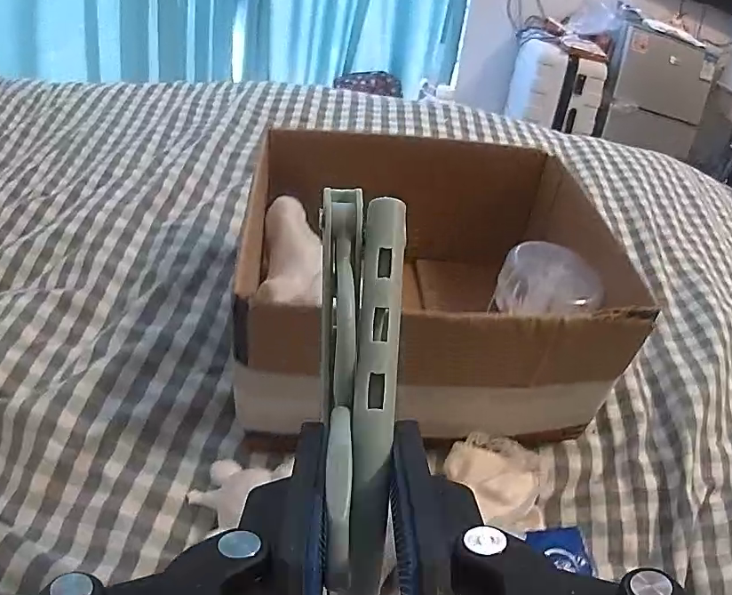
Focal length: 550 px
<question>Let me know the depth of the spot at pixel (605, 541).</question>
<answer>25.9 cm</answer>
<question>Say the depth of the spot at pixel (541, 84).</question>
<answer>169.8 cm</answer>
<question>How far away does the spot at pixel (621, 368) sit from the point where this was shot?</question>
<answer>27.3 cm</answer>
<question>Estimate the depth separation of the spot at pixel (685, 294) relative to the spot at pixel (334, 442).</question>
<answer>31.4 cm</answer>
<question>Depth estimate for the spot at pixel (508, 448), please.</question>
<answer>26.2 cm</answer>
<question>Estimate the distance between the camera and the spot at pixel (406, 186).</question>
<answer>39.1 cm</answer>
